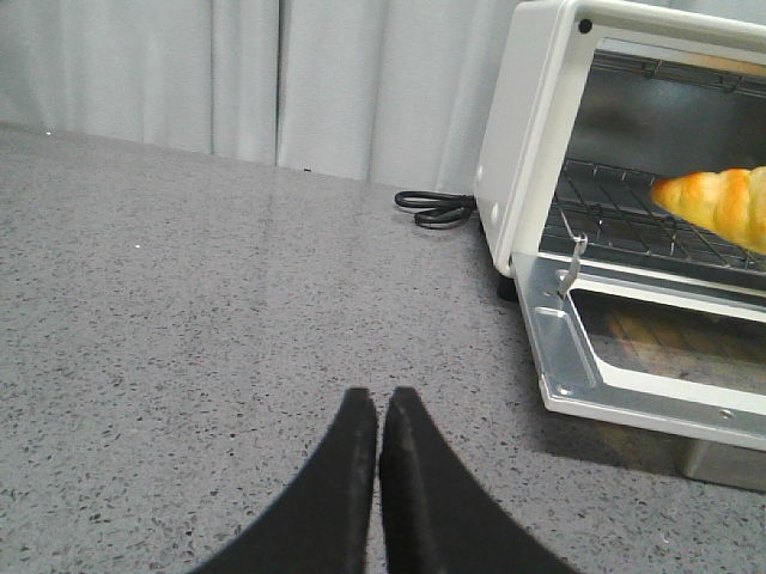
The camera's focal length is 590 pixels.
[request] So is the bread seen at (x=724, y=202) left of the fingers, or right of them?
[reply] right
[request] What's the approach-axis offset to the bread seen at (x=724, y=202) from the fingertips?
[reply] approx. 26.2 cm
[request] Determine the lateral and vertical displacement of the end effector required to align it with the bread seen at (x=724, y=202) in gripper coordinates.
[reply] right by 21.8 cm, down by 2.3 cm
